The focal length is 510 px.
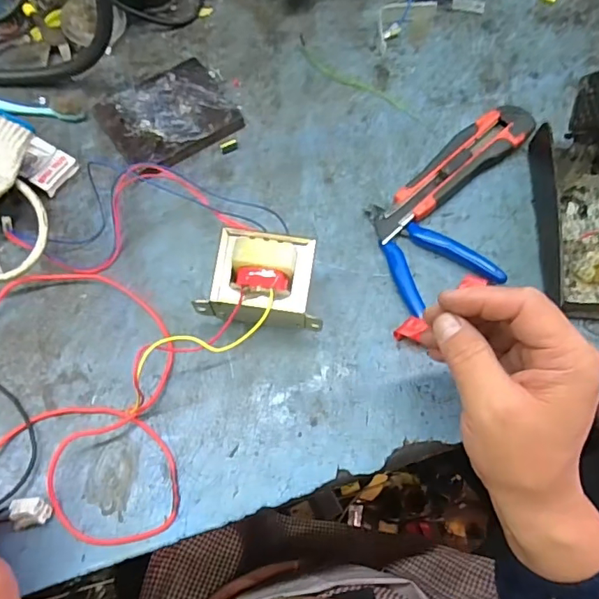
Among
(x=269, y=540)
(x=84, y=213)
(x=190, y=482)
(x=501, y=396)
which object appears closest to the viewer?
(x=501, y=396)

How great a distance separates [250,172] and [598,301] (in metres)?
0.306

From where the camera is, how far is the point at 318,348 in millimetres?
390

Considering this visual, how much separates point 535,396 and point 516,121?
0.954 feet

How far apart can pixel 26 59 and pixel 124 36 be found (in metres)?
0.092

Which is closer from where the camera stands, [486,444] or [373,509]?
[486,444]

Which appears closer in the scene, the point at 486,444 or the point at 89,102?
the point at 486,444

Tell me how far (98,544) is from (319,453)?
164 millimetres

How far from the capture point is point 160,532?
0.329 metres

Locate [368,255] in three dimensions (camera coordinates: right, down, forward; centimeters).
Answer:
(5.7, -3.2, 42.8)

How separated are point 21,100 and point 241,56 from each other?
201 millimetres

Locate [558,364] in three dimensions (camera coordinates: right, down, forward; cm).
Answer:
(13.6, 3.6, 26.4)

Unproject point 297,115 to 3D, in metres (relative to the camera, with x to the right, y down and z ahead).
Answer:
(-0.002, -0.160, 0.491)

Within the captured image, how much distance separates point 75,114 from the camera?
473mm

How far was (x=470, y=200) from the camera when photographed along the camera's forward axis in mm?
453

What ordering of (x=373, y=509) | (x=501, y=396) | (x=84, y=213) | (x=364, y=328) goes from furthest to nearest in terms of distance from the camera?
(x=373, y=509)
(x=84, y=213)
(x=364, y=328)
(x=501, y=396)

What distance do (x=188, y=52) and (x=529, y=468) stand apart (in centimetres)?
46.7

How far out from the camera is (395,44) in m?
0.530

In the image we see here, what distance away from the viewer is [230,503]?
0.337 m

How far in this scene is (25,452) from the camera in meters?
0.352

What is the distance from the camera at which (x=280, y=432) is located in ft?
1.182

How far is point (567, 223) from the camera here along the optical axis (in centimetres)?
43.8
